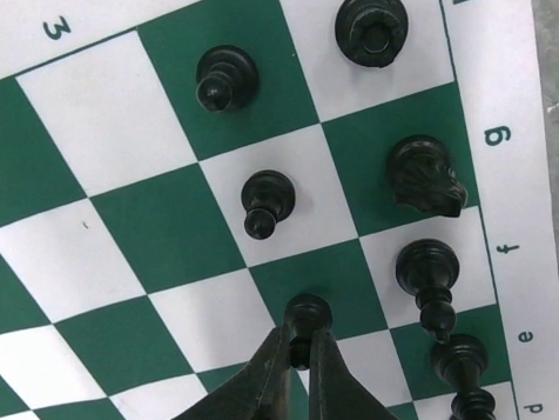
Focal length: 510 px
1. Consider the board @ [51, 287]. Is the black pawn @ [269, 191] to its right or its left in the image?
Right
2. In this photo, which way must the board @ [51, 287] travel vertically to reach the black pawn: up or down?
Up
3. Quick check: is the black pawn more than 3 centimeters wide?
No
